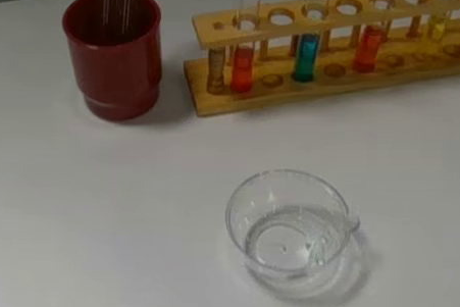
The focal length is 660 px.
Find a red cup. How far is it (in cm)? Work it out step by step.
Location: (115, 54)
Edges: (70, 55), (159, 55)
Size in pixels = 159 - 70 = 89 px
Physical size: about 7.1 cm
Distance from the camera = focal length * physical size / size in pixels = 660 * 7.1 / 89 = 52.7 cm
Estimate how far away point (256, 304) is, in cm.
46.5
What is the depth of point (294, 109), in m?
0.577
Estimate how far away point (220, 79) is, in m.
0.566
